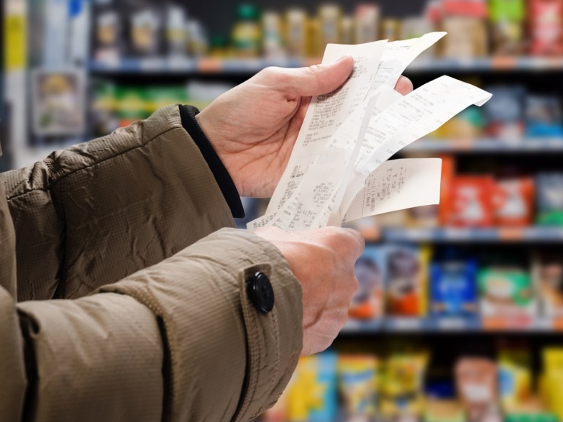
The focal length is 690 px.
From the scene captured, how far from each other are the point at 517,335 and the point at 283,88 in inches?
84.2

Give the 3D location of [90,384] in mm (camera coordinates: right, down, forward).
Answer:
(-155, 141, 581)

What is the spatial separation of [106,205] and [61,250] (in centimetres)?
9

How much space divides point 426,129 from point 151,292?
1.44 ft

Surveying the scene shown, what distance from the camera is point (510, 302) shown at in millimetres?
2665

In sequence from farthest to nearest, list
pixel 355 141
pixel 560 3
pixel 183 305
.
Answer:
1. pixel 560 3
2. pixel 355 141
3. pixel 183 305

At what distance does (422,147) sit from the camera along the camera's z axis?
2.59m

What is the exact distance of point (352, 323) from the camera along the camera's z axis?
268cm

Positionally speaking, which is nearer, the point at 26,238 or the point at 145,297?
the point at 145,297

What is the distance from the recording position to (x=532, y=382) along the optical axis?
282 cm

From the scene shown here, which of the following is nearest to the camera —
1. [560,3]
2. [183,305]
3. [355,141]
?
[183,305]

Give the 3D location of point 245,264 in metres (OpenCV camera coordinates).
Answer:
(-0.03, 0.05, 0.68)

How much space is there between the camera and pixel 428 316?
8.83 ft

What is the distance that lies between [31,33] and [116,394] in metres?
2.55

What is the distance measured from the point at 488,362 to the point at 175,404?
229 centimetres

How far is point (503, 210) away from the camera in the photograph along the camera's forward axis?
8.74 ft

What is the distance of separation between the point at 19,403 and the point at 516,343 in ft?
8.37

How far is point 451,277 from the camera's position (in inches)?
105

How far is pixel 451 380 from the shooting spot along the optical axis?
2827 mm

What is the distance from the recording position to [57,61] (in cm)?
286

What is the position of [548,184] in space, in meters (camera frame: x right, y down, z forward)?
(1.06, -0.11, 2.66)

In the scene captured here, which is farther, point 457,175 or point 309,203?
point 457,175

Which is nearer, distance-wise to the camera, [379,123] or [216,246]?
[216,246]
